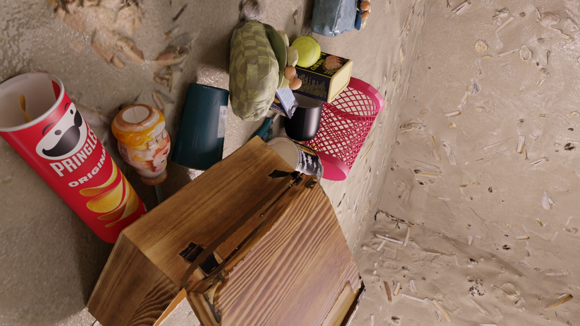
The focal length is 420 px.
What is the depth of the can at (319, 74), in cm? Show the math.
Edges: (295, 67), (352, 67)
Physical span ≈ 13.3 cm
Span in the image = 352 − 295 = 57 px
Distance from the camera = focal length × physical span / span in the image = 420 × 13.3 / 57 = 98.0 cm
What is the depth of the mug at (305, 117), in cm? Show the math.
Edges: (310, 97), (296, 140)
Physical span ≈ 10.9 cm
Span in the image = √((310 − 296)² + (140 − 97)²) = 45 px
Distance from the camera = focal length × physical span / span in the image = 420 × 10.9 / 45 = 101.7 cm
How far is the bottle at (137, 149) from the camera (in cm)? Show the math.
Edges: (131, 104), (158, 184)
Physical span ≈ 10.7 cm
Span in the image = √((158 − 131)² + (184 − 104)²) = 84 px
Distance from the camera = focal length × physical span / span in the image = 420 × 10.7 / 84 = 53.5 cm
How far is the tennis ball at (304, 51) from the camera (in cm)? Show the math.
Edges: (305, 35), (305, 67)
Physical span ≈ 6.9 cm
Span in the image = 67 − 35 = 32 px
Distance from the camera = focal length × physical span / span in the image = 420 × 6.9 / 32 = 90.6 cm
